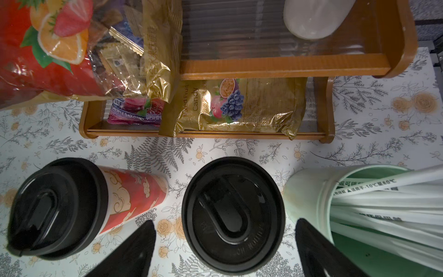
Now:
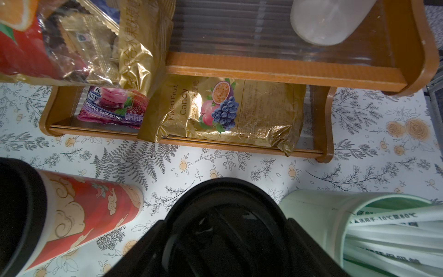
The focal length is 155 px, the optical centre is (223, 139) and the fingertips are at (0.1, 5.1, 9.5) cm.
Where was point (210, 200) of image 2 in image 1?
[216, 172]
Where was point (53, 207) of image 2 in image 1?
[110, 191]
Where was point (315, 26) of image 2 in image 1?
[305, 24]
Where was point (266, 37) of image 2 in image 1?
[265, 36]
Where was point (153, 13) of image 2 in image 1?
[167, 33]
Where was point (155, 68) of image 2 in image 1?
[172, 79]
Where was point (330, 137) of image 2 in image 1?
[331, 119]
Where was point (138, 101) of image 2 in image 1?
[155, 102]
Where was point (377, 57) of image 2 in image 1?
[366, 43]
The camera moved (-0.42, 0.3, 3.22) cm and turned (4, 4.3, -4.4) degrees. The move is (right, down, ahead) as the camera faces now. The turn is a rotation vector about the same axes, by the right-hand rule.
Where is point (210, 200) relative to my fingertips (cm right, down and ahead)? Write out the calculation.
Match in image 1: (216, 172)
Lens distortion: small, but non-square pixels can throw off triangulation
Estimated depth ≈ 9.1 cm
Right of the camera ≈ -0.8 cm
Down from the camera ≈ 3.3 cm
Offset = (right, down, depth) − fingertips = (-0.8, 3.3, 9.1) − (0.1, 5.1, 9.5) = (-0.9, -1.8, -0.4) cm
Between the fingers? maybe
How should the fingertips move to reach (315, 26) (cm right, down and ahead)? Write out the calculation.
Match in image 1: (305, 24)
Lens distortion: small
Corrected for the turn = (305, 24) rotated by (-4, -4.3, 4.4) degrees = (295, 49)
Shift in y = 49 − 26 = 23 px
Pixels from centre = 49 − 139 = -90 px
Depth = (focal length × move down − pixels from centre × move ahead) ÷ shift = (155 × 0.3 − (-90) × 3.22) ÷ 23 = (46.5 − (-289.8)) ÷ 23 = 336.3 ÷ 23 = 14.6 cm
Right of the camera ≈ 8.6 cm
Down from the camera ≈ -9.9 cm
Offset = (right, down, depth) − fingertips = (8.6, -9.9, 14.6) − (0.1, 5.1, 9.5) = (8.5, -15.0, 5.1) cm
Between the fingers? no
